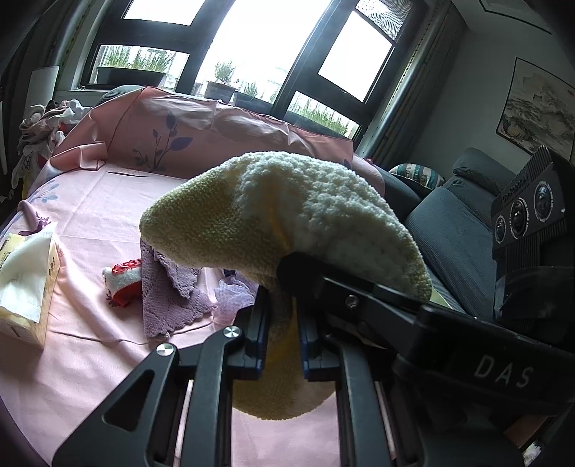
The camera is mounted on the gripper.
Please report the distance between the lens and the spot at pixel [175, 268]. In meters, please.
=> The camera is 0.242 meters from the spot at pixel [175, 268].
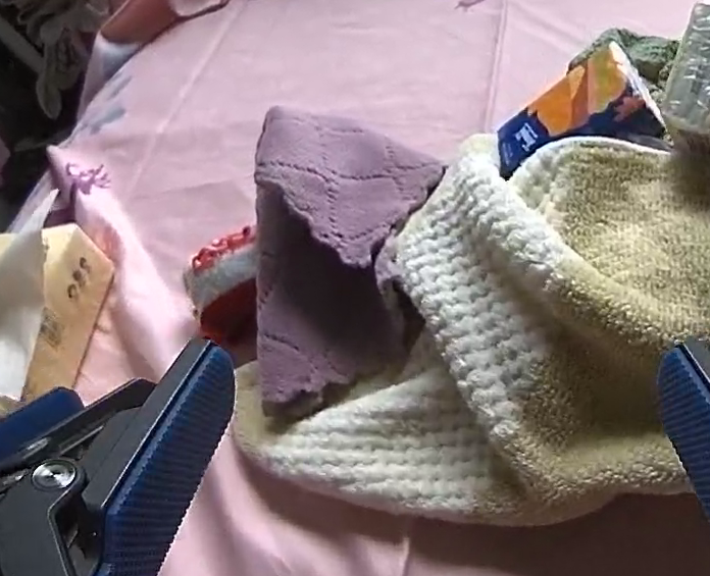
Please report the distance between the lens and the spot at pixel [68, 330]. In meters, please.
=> The camera is 0.341 meters from the spot at pixel [68, 330].
